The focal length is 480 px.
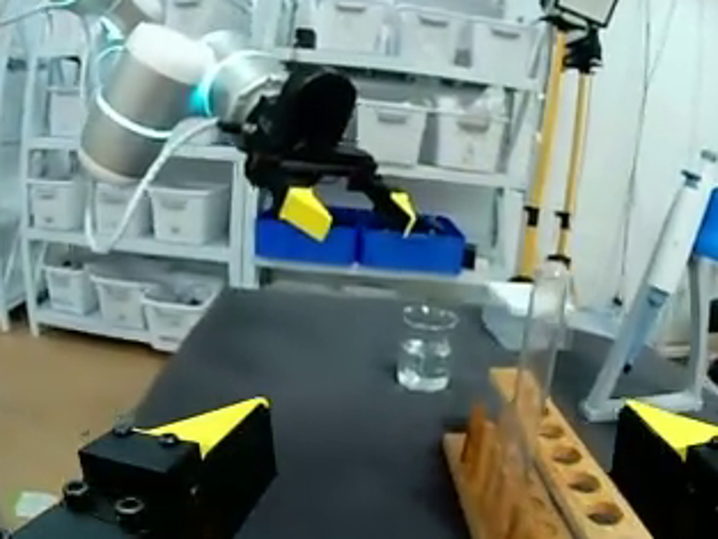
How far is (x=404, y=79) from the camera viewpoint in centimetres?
212.0

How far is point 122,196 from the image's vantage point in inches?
75.75

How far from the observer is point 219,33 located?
21.85 inches

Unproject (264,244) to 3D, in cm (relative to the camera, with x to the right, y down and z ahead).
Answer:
(-38.2, -9.8, 193.4)

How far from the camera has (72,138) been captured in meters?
1.89

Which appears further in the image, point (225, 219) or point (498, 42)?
point (225, 219)

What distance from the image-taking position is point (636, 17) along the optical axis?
218.7 centimetres

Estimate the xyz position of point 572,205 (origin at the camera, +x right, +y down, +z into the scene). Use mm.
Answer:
(975, -293, 2059)

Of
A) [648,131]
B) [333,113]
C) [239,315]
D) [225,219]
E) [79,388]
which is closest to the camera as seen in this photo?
[333,113]

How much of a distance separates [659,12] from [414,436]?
2.95 m

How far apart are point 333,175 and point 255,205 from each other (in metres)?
1.55

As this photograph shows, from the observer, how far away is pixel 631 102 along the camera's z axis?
2309mm

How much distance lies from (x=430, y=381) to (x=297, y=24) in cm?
213.4

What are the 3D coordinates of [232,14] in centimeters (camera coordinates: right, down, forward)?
(-59.9, -109.1, 187.3)

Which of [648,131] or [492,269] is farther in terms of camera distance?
[648,131]

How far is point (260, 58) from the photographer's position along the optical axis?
1.660 ft

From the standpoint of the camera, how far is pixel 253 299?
801mm

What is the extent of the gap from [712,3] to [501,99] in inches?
80.86

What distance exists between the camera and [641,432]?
85 mm

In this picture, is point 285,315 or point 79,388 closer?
point 285,315

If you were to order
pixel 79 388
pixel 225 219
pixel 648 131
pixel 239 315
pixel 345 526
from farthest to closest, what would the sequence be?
pixel 648 131
pixel 225 219
pixel 79 388
pixel 239 315
pixel 345 526

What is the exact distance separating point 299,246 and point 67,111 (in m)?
1.32

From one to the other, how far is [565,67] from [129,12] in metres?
1.95
